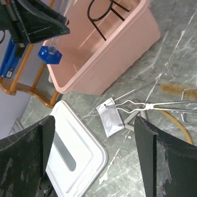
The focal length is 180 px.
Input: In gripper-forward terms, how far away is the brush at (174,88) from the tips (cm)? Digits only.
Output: 19.3
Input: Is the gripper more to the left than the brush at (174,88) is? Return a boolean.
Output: True
